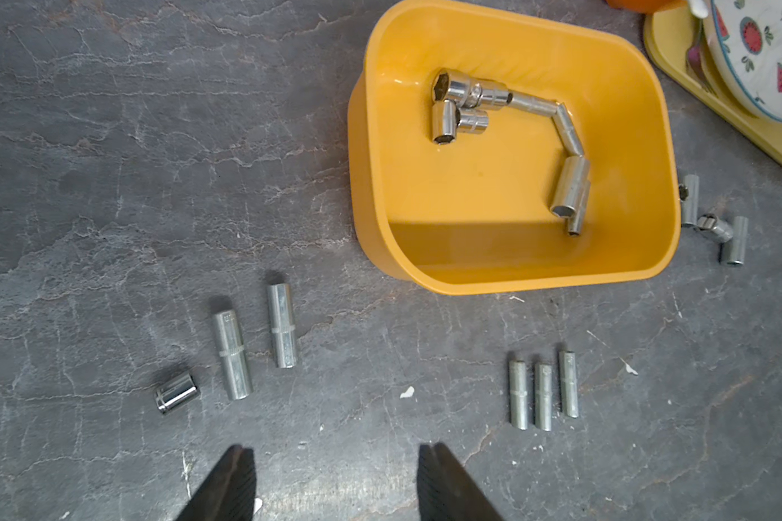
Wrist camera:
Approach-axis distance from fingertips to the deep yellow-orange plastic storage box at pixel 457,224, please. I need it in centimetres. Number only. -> 20.1
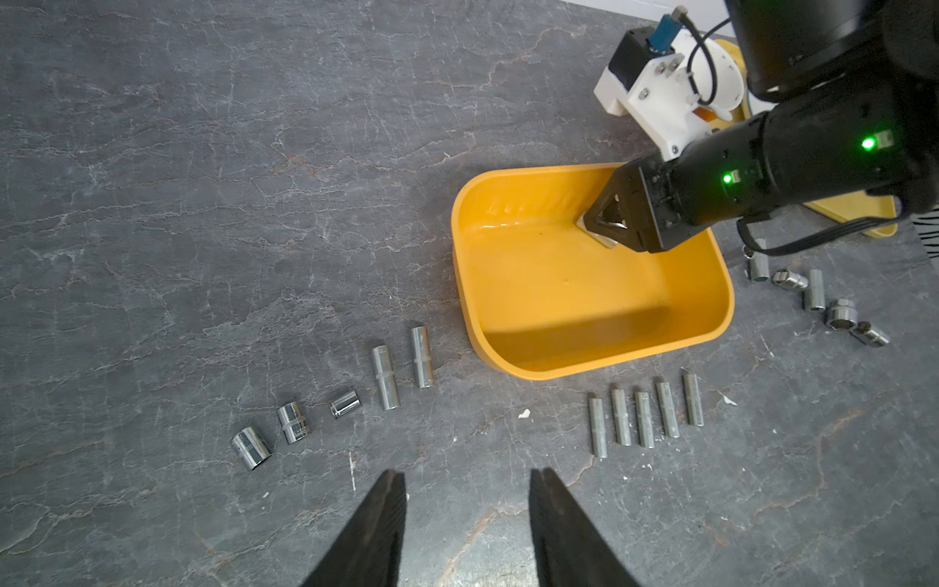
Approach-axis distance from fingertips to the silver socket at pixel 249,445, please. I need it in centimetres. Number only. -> 10.0
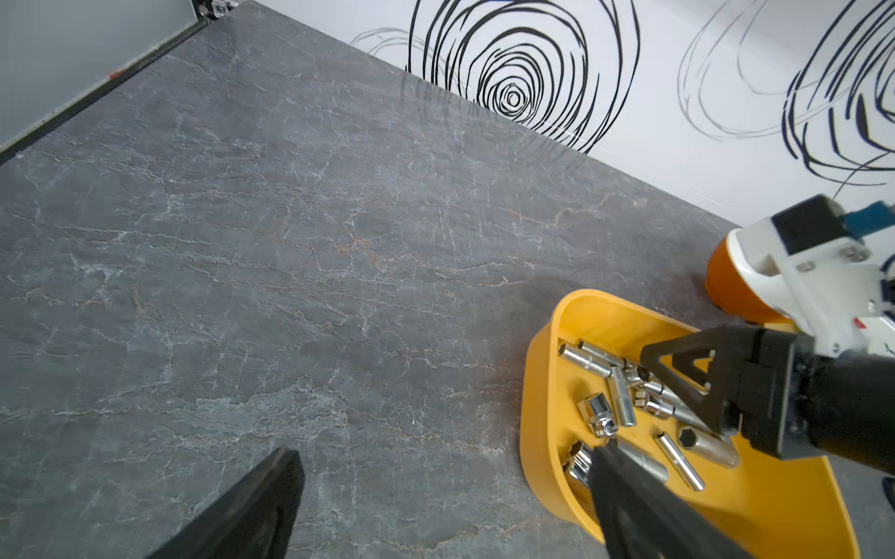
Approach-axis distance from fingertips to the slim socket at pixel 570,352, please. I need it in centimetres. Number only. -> 16.8
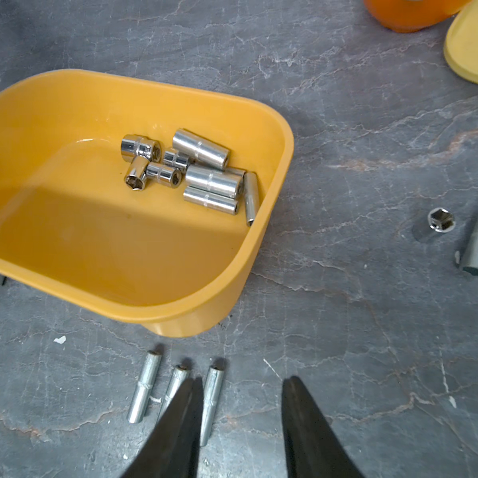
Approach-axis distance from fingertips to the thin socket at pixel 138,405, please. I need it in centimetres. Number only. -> 6.2
